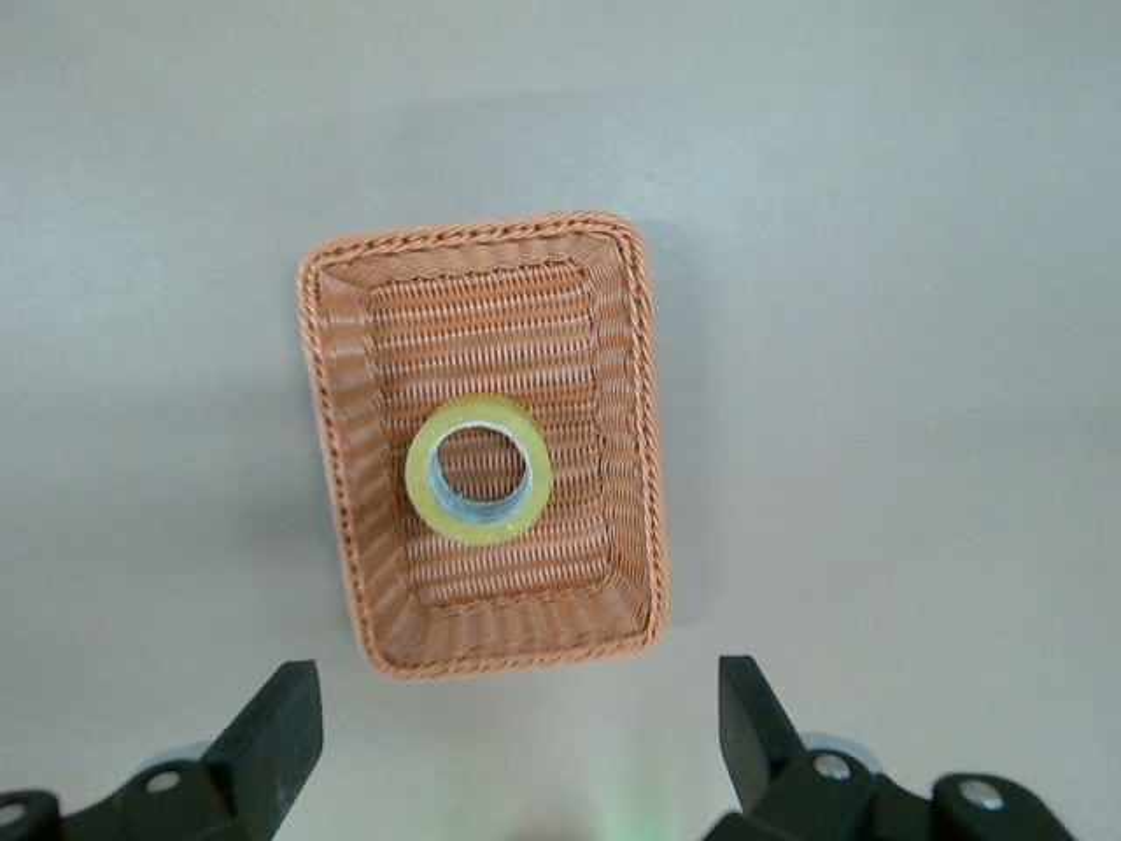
> Would placing the tape require more free space than placing the basket at [528, 310]?
no
> Should the robot plan a narrower path for the basket at [528, 310] than for the tape?
no
